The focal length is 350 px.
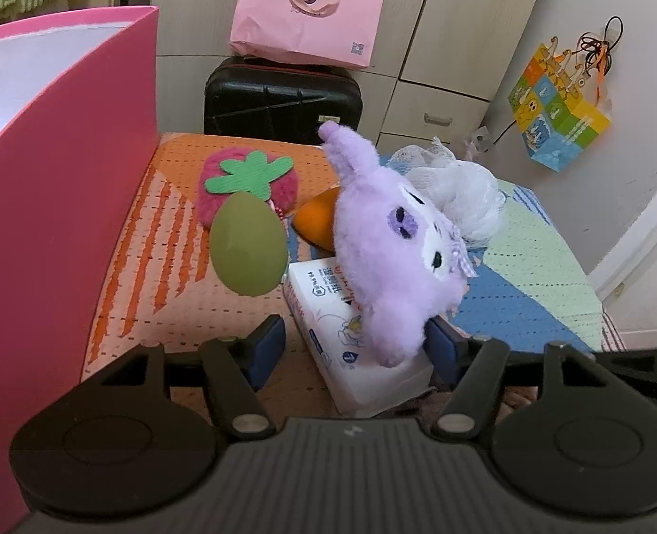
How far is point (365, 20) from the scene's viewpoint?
62.4 centimetres

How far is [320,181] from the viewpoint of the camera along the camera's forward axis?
0.829ft

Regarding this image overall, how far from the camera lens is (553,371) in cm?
7.3

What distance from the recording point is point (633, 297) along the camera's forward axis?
660mm

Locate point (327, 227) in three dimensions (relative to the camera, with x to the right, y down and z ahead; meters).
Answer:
(-0.001, -0.022, 0.191)

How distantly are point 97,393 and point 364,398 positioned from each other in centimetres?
9.6

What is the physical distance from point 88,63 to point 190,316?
5.02 inches

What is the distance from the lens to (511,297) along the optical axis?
0.721 ft

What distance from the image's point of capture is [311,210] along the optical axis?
0.194 meters

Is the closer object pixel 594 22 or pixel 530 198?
pixel 530 198

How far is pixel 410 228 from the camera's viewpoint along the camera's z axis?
0.436 ft

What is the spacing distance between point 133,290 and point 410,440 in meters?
0.159

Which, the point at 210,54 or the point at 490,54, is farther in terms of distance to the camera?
the point at 490,54

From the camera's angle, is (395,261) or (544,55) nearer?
(395,261)

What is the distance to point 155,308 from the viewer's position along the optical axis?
162 millimetres

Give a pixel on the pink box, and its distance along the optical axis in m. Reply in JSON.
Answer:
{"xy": [65, 184], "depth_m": 0.107}

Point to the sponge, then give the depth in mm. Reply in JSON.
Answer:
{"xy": [248, 245], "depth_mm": 159}

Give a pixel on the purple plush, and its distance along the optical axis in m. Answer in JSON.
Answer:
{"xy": [388, 251], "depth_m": 0.127}

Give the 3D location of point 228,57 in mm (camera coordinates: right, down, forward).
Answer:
(-265, -531, 757)

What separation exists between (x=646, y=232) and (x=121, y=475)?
85.4 cm
